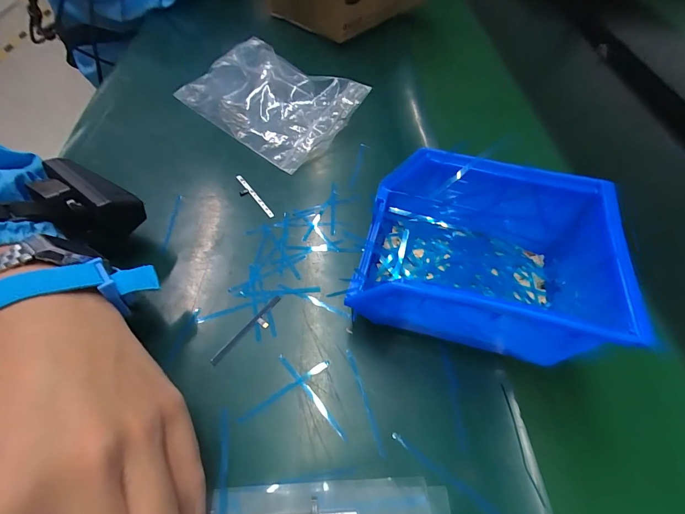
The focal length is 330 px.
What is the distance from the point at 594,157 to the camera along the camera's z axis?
907 mm

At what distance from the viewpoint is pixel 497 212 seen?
9.19 inches

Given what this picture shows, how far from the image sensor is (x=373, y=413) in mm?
195

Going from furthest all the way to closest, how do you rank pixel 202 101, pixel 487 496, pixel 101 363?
1. pixel 202 101
2. pixel 487 496
3. pixel 101 363

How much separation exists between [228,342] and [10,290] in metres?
0.110

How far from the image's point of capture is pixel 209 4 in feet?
1.866

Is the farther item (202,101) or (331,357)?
(202,101)

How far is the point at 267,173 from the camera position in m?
0.311

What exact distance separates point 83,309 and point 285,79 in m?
0.328

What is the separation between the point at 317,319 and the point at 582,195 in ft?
0.615

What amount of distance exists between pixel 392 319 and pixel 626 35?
964 millimetres

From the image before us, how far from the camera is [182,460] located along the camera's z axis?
0.502 ft

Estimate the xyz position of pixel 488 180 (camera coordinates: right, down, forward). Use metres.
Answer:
(0.097, -0.051, 0.218)

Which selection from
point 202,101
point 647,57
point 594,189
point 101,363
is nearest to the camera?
point 101,363

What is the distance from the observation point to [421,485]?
0.578 feet

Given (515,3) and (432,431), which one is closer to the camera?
(432,431)

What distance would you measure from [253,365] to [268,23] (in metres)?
0.557

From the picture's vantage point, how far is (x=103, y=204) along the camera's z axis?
21.5 centimetres

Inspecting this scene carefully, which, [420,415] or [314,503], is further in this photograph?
[420,415]

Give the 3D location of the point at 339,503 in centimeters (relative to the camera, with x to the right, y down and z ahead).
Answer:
(-0.2, 12.6, 16.9)

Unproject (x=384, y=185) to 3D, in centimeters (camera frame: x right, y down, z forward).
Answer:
(3.1, -5.3, 24.5)

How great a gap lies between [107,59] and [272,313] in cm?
64.2

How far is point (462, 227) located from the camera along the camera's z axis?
24.8cm
